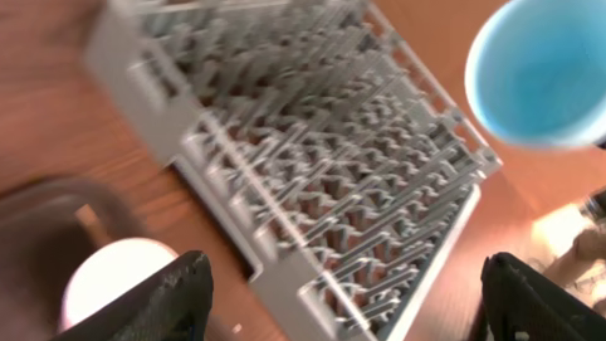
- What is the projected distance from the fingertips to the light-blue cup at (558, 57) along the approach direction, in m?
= 0.130
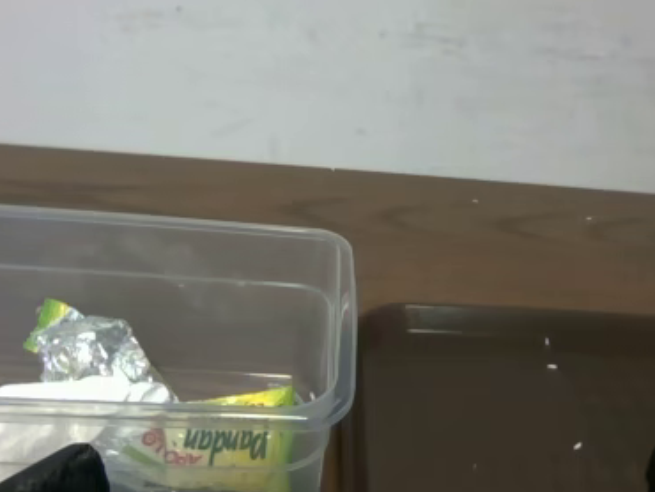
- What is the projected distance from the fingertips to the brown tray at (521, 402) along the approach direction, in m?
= 0.202
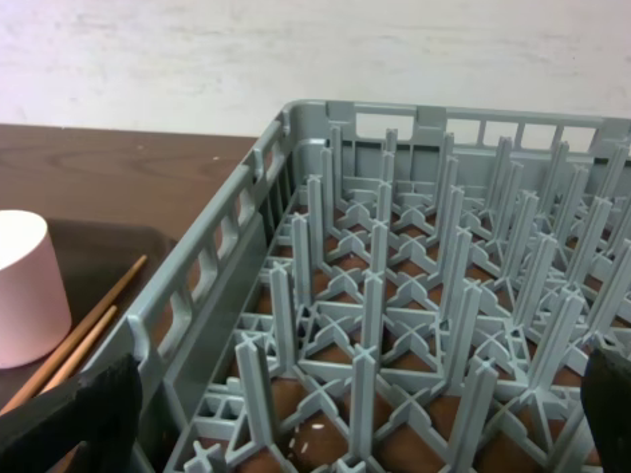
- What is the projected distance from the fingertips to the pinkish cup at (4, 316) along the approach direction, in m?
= 0.139
